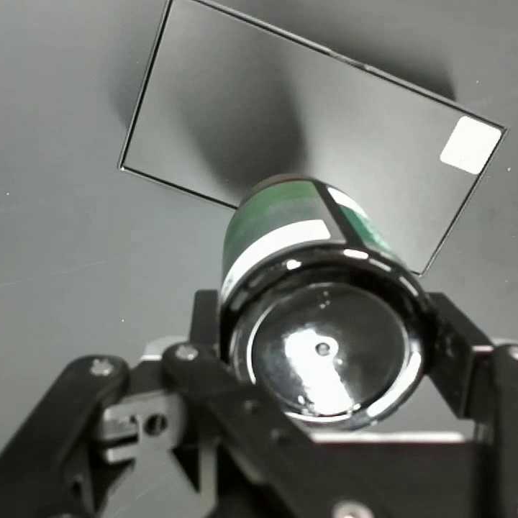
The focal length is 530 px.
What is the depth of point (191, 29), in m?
0.277
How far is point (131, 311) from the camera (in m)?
0.429
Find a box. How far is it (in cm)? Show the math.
Position in the image: (367, 123)
Edge pixels: (145, 76), (469, 194)
Size in pixels = sqrt((469 - 145)**2 + (194 - 76)**2) = 345 px
Real size ~ 19.9 cm
Distance = focal length * real size / size in pixels = 530 * 19.9 / 345 = 30.6 cm
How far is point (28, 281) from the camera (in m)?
0.419
